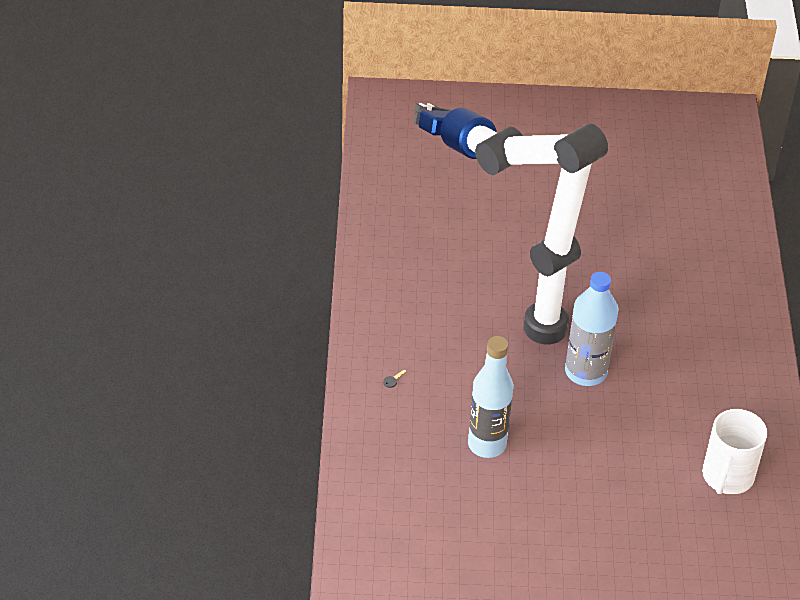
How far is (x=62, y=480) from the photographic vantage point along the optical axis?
142.06 inches

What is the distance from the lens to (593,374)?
2972 mm

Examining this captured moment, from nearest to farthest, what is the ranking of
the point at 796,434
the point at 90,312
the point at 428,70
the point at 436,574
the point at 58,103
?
the point at 436,574
the point at 796,434
the point at 428,70
the point at 90,312
the point at 58,103

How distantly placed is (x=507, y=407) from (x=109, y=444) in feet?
3.72

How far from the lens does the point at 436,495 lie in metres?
2.83

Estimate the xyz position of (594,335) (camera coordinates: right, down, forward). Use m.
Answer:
(0.301, 0.055, 2.903)

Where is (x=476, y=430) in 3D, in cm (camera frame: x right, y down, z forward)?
(11.6, 19.8, 285.1)

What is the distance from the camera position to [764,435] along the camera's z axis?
2.80 meters

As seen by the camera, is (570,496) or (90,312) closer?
(570,496)

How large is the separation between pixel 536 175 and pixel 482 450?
0.64 metres

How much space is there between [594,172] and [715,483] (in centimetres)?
71.0

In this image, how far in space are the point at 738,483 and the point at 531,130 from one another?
85.9cm

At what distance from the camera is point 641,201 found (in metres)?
3.28

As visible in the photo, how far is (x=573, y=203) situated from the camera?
2.82 m

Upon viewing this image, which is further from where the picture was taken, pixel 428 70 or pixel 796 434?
pixel 428 70

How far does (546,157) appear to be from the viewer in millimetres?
2770

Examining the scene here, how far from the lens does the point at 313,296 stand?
12.984 ft
